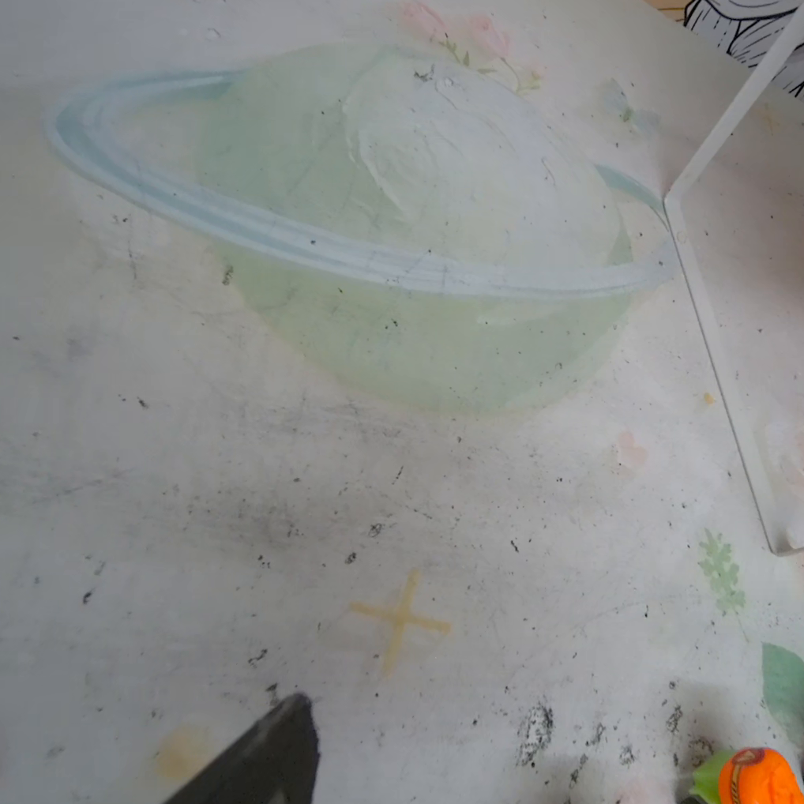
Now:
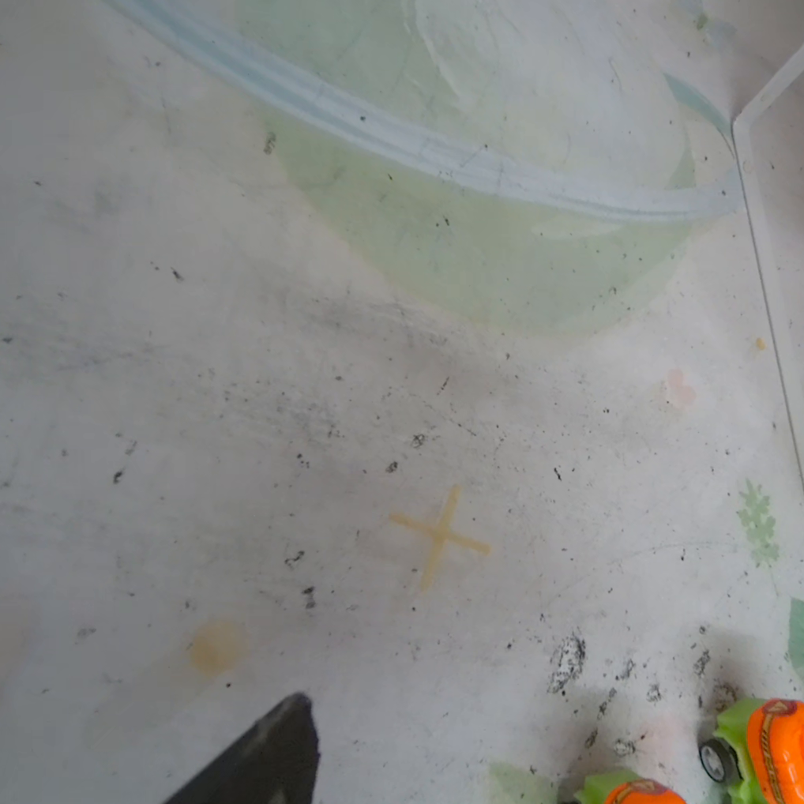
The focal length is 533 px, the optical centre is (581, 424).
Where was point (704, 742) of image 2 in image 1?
[682, 800]
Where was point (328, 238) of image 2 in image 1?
[283, 353]
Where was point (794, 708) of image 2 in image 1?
[762, 756]
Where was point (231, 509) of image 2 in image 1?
[195, 616]
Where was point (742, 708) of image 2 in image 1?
[716, 762]
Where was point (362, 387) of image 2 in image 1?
[319, 485]
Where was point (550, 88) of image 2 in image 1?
[488, 192]
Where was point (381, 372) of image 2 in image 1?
[338, 469]
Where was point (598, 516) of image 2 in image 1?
[557, 582]
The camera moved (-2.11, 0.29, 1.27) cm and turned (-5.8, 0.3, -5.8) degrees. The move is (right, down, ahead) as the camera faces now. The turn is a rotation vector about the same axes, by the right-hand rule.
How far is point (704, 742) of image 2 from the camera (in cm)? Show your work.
Same point in image 1: (682, 800)
Lens distortion: small, but non-square pixels can throw off triangulation
Estimated depth ≈ 19.3 cm
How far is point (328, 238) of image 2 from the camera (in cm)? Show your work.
Same point in image 1: (283, 353)
Lens distortion: small, but non-square pixels can throw off triangulation
Estimated depth ≈ 17.5 cm
